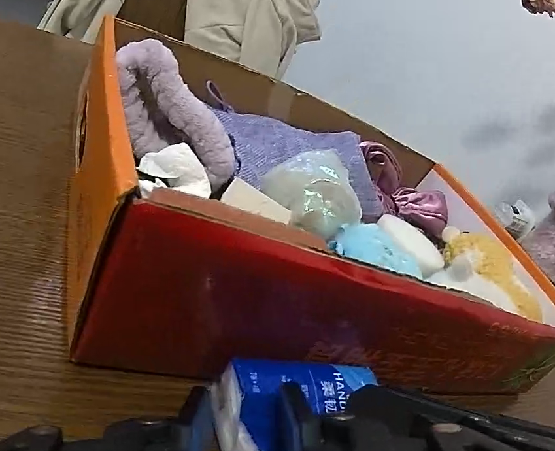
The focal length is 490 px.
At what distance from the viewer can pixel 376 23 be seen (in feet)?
4.699

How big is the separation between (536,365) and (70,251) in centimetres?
28.9

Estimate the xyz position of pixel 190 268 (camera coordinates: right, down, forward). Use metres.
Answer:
(-0.025, 0.012, 0.136)

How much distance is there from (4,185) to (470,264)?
299 mm

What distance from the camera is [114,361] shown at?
0.157 metres

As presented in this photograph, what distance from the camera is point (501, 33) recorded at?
102.3 cm

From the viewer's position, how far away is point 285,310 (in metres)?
0.162

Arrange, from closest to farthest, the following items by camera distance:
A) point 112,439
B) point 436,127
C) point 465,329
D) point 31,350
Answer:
point 112,439
point 31,350
point 465,329
point 436,127

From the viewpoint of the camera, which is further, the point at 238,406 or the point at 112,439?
the point at 238,406

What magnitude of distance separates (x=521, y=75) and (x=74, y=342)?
1.083 m

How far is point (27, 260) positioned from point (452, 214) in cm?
35.8

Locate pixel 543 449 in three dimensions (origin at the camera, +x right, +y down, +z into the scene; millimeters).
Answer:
(77, 61, 113)

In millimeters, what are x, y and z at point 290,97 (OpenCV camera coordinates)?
(11, -100, 369)

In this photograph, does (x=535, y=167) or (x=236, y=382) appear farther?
(x=535, y=167)

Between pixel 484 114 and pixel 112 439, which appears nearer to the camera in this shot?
pixel 112 439

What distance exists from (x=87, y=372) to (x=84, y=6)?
85.5 centimetres

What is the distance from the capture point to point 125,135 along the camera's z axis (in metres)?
0.149

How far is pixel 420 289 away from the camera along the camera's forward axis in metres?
0.185

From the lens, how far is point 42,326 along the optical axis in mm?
159

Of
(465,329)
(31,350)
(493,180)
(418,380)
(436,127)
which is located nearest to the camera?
(31,350)

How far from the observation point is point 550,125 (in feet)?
2.882

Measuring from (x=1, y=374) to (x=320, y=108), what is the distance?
0.311m

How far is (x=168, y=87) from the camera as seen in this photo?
25.6 centimetres
